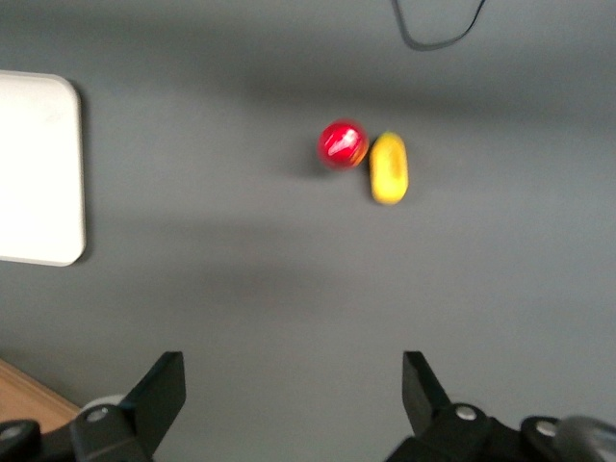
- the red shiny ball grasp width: 0.05 m
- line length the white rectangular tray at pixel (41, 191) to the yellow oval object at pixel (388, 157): 0.49 m
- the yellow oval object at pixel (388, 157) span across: 0.04 m
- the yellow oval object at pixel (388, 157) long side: 0.09 m
